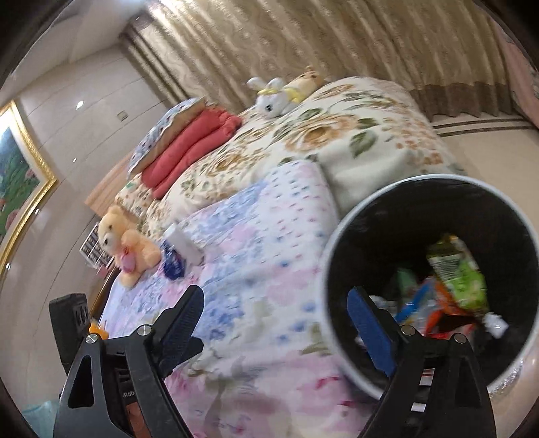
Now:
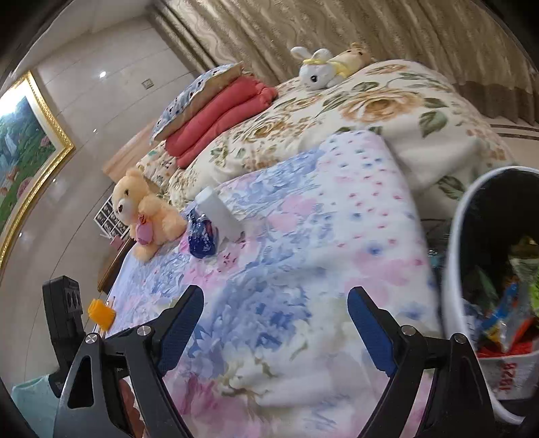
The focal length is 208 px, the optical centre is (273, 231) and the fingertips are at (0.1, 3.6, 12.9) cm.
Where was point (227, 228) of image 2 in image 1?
[191, 255]
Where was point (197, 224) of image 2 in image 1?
[168, 253]
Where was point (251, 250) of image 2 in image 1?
[209, 271]
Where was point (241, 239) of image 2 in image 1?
[202, 262]
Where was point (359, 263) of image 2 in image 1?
[274, 274]
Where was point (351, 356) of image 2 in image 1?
[266, 340]
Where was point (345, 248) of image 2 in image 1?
[266, 264]
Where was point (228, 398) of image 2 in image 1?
[192, 378]
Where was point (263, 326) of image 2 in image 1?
[214, 325]
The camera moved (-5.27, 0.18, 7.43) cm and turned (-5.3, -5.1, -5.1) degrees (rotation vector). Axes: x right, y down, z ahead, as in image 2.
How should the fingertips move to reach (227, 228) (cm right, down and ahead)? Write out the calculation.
In image 1: (191, 255)
Lens distortion: too large to triangulate
Estimated depth ≈ 27.8 cm
Right of the camera ≈ -6.3 cm
Down from the camera ≈ -0.5 cm
Offset = (right, down, depth) - fingertips = (-6.3, -0.5, 27.8) - (0.1, 3.6, 12.9) = (-6.4, -4.1, 14.9) cm
Between the fingers? no
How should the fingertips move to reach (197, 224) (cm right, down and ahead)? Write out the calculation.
In image 1: (168, 253)
Lens distortion: small
With the camera's turn undone = (168, 253) rotated by (5.3, 5.1, 5.1) degrees = (190, 225)
Shift in x = 190 - 197 = -7 px, too small to triangulate
Estimated depth ≈ 30.4 cm
Right of the camera ≈ -11.7 cm
Down from the camera ≈ -1.1 cm
Offset = (right, down, depth) - fingertips = (-11.7, -1.1, 30.4) - (0.1, 3.6, 12.9) = (-11.8, -4.7, 17.5) cm
Between the fingers? no
